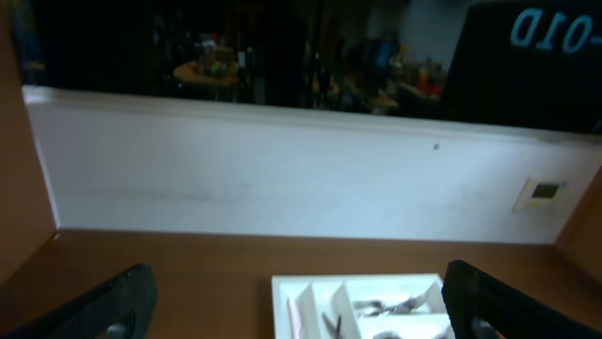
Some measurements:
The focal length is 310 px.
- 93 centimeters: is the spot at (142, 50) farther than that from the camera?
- No.
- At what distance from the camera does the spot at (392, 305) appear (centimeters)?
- Roughly 75.2 centimeters.
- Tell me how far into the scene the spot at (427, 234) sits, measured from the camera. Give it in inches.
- Roughly 39.4 inches.
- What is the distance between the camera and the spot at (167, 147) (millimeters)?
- Roughly 773 millimeters.
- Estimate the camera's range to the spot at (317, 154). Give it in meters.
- Roughly 0.827 meters.
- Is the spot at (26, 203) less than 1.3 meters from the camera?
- Yes.
